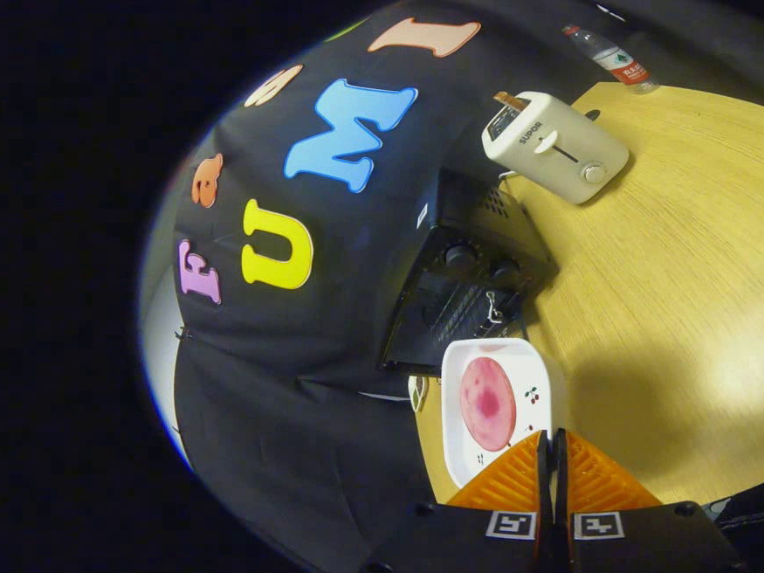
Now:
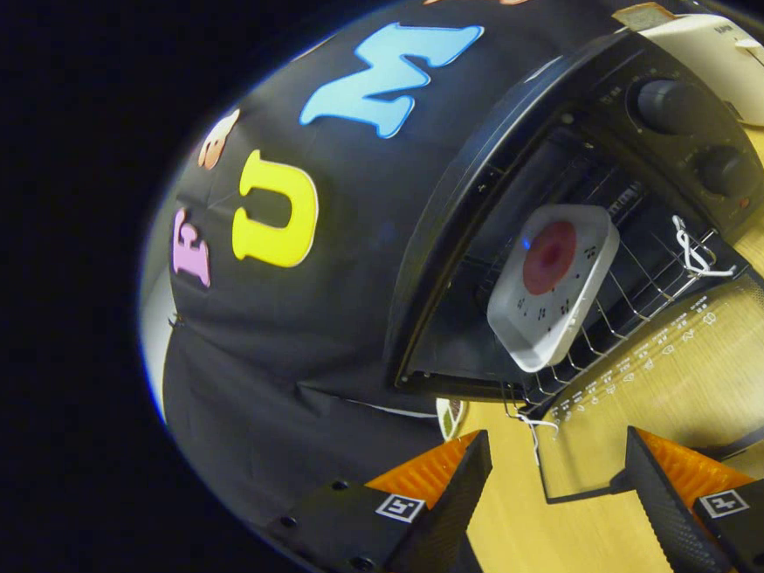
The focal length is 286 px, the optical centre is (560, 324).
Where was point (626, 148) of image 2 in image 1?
[450, 274]
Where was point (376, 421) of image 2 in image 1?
[364, 403]
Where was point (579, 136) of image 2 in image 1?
[431, 273]
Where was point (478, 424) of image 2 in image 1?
[433, 396]
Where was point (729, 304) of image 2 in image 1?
[532, 325]
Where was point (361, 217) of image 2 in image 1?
[345, 251]
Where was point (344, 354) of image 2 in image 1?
[338, 351]
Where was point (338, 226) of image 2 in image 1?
[329, 258]
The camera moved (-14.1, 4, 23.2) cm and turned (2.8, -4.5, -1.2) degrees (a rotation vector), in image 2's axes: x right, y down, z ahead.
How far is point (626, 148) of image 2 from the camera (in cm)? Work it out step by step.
In image 1: (450, 274)
Lens distortion: too large to triangulate
Depth by eye: about 11.2 cm
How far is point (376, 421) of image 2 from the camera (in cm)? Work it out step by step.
In image 1: (364, 403)
Lens distortion: too large to triangulate
Depth by eye: about 71.8 cm
